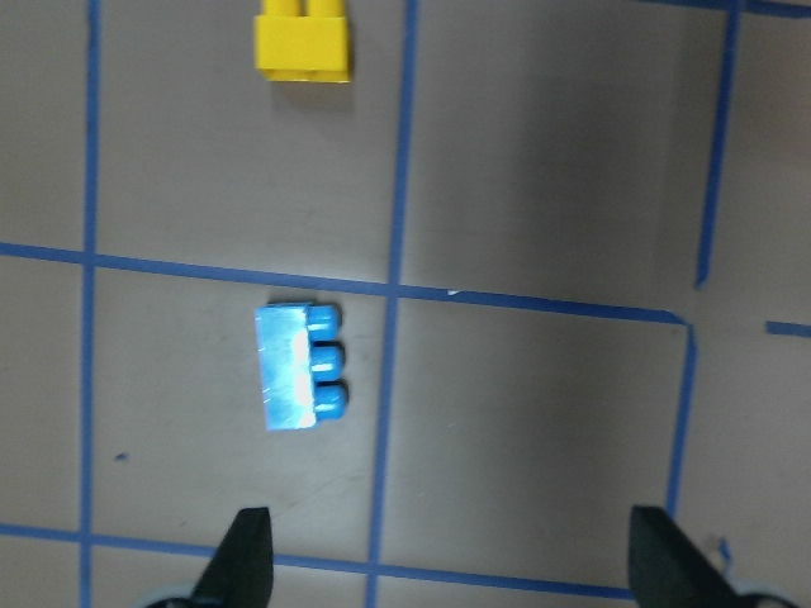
Question: After the gripper moves 160 millimetres in its pointing direction, are the fingertips beyond the point level with the blue block located at column 297, row 361?
Answer: nope

Question: which way should the gripper go, right or left, to line up with the yellow block located at column 297, row 47?
Answer: left

Question: Moving left or right — which one takes the gripper toward the blue block located at column 297, row 361?
Answer: left

Question: Using the blue block located at column 297, row 361 as the anchor, which vertical direction in the image is the yellow block located at column 297, row 47? Answer up or down.
Answer: up

